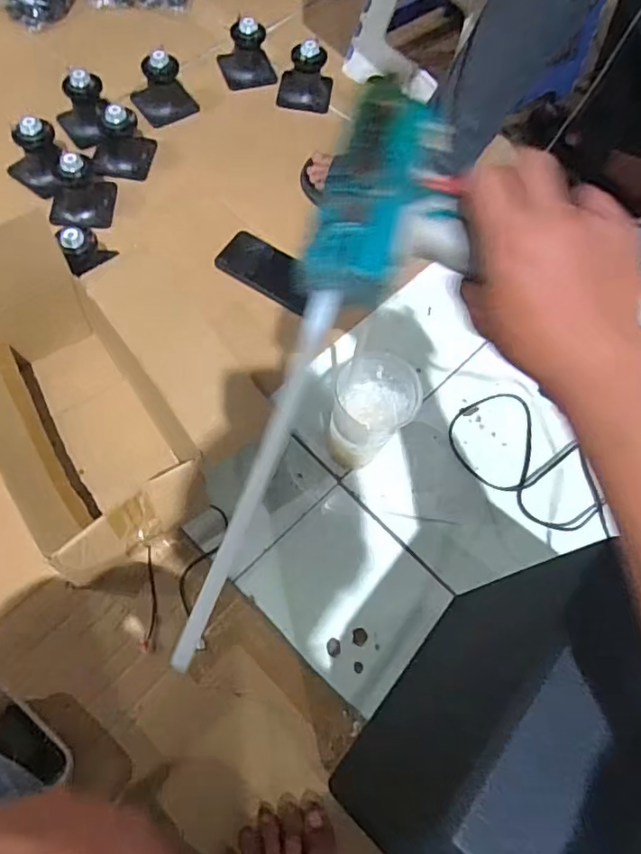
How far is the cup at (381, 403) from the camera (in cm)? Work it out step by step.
Opposite edges: (366, 352), (366, 464)
Actual size ≈ 13.6 cm
Apparent size = 464 - 352 = 112 px
Focal length ≈ 570 px
Depth = focal length * actual size / apparent size = 570 * 13.6 / 112 = 69.2 cm
